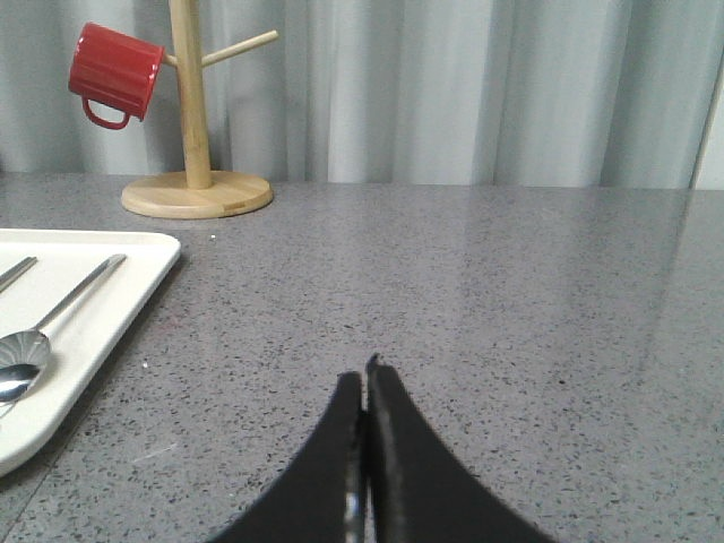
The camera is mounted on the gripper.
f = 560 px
The spot at pixel (218, 477) has a depth from the camera of 22.8 centimeters.
Of the spot at pixel (376, 317) and the spot at pixel (336, 108), the one sitting further away is the spot at pixel (336, 108).
The spot at pixel (394, 397) is at a depth of 9.9 centimeters.
